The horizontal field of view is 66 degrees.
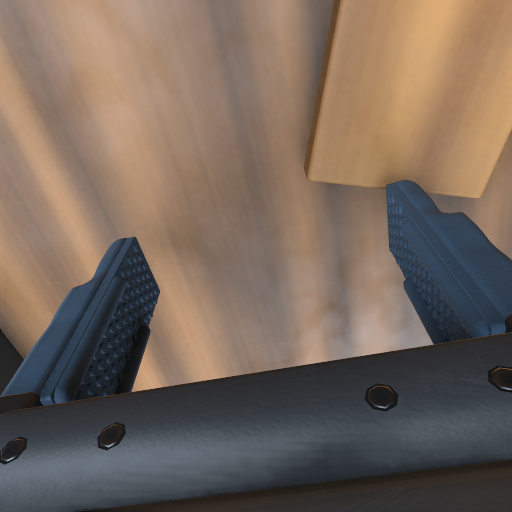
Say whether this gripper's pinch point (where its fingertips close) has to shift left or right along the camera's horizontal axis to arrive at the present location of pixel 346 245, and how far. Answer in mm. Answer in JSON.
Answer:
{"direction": "right", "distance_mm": 39}

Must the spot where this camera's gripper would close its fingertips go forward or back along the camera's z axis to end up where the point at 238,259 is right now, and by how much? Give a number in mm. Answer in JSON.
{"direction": "forward", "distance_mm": 31}

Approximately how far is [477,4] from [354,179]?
6.3 centimetres

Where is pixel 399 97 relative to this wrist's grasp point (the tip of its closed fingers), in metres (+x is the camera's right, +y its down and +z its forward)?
(0.046, -0.048, -0.020)

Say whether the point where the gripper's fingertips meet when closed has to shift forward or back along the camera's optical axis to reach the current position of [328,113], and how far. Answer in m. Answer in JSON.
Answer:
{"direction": "back", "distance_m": 0.018}

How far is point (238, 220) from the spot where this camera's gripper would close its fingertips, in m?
0.025

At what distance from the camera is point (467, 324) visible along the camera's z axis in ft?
0.268

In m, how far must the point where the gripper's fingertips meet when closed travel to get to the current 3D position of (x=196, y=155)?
0.044

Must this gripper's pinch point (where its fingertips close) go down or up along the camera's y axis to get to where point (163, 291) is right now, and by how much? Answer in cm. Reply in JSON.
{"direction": "down", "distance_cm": 2.3}

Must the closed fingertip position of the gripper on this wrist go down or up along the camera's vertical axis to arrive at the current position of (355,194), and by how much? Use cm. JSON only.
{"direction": "up", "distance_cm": 2.1}

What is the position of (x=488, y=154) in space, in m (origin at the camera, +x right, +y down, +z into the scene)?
(0.085, -0.037, 0.144)

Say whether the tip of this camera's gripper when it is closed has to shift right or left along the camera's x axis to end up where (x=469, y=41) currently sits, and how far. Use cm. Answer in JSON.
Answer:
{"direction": "right", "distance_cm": 6.5}

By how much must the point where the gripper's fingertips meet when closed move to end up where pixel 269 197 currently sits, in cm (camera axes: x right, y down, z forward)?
(0.3, -2.0, 1.4)

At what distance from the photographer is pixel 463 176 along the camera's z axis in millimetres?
148

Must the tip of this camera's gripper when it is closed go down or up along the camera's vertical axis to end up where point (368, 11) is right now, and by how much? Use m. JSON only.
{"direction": "up", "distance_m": 0.069}

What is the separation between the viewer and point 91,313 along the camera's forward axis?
0.113 m

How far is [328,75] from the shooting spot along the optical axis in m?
0.130

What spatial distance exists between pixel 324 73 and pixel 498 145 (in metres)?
0.069

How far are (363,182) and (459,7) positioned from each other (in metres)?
0.060

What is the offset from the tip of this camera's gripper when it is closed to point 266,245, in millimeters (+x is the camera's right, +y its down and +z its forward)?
(2, 1, 27)
